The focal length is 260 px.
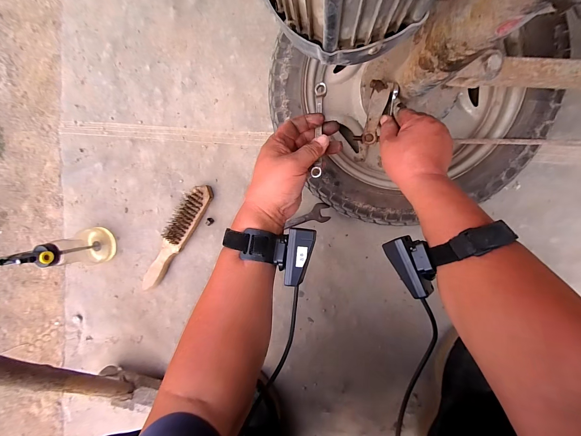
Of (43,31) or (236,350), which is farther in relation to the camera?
(43,31)

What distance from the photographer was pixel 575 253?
45.4 centimetres

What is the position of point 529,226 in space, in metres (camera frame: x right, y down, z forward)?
(0.425, 0.016, 0.456)

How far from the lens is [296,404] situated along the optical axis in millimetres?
476

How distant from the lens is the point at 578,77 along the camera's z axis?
0.988 feet

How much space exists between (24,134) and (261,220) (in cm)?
61.5

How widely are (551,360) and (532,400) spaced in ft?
0.10

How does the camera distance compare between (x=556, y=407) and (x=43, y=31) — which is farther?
(x=43, y=31)

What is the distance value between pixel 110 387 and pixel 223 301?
0.37 m

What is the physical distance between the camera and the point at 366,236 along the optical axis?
501 millimetres

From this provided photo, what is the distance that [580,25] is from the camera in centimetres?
42.5

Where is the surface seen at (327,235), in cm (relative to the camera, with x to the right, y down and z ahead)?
(7.2, 3.5, 50.2)

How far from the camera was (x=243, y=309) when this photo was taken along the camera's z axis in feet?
0.92

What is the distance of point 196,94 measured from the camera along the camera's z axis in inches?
20.03

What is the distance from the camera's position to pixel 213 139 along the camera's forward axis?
514 millimetres

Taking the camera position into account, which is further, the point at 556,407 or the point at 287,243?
the point at 287,243

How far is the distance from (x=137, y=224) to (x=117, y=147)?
0.16 m

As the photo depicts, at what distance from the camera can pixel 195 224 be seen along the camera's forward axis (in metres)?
0.52

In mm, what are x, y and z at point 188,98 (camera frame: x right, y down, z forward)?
(-202, -237, 510)

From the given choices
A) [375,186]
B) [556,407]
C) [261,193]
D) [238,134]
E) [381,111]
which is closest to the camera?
[556,407]

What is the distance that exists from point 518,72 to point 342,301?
43.1 cm

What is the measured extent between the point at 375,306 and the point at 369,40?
0.45 m

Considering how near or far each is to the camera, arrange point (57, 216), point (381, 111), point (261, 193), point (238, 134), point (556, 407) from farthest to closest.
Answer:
point (57, 216), point (238, 134), point (381, 111), point (261, 193), point (556, 407)
